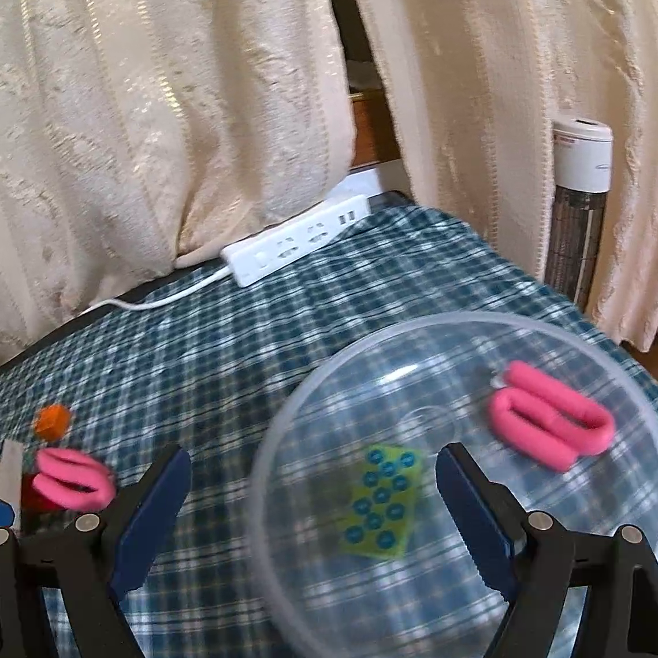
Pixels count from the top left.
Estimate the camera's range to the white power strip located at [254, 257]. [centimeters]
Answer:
38.1
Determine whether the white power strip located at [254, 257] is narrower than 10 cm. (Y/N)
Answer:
Y
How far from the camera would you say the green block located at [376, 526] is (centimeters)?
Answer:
15.6
